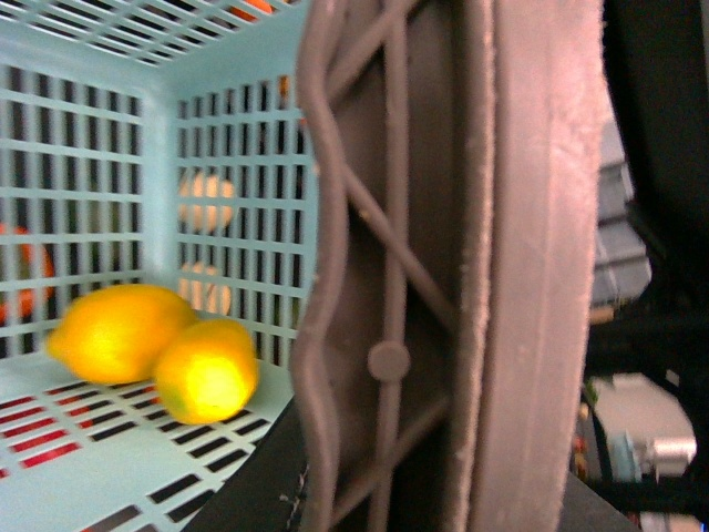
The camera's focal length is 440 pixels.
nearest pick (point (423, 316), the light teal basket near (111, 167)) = point (423, 316)
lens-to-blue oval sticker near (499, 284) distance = blue oval sticker not found
